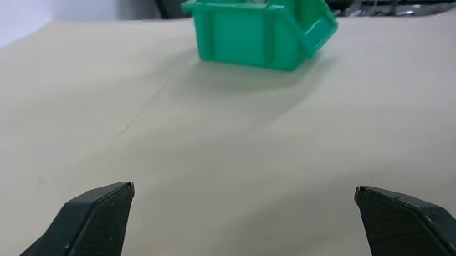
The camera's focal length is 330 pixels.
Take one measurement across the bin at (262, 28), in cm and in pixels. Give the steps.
True span ≈ 20.3 cm
Edge pixels: (195, 29), (337, 27)
Span in pixels = √((337 − 195)² + (29 − 27)²) = 142 px
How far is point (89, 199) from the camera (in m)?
0.077
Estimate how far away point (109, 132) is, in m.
0.341
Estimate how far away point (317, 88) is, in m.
0.378
